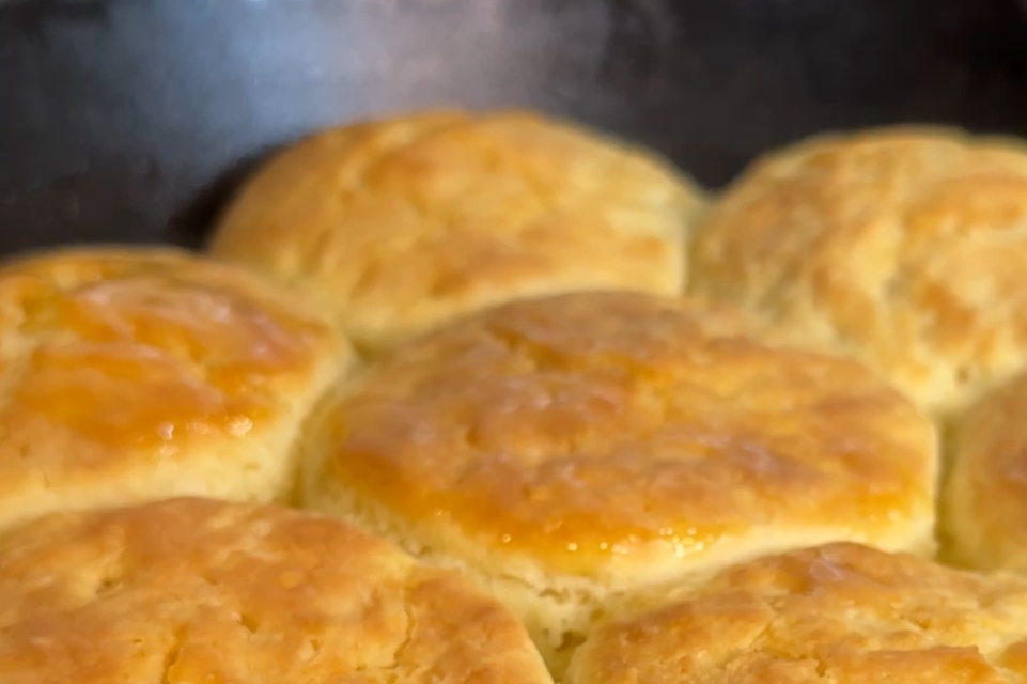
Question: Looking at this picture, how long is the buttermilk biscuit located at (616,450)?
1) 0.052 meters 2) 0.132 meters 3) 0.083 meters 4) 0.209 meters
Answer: 3) 0.083 meters

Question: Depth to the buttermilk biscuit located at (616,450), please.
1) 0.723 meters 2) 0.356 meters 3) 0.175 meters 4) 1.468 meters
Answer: 2) 0.356 meters

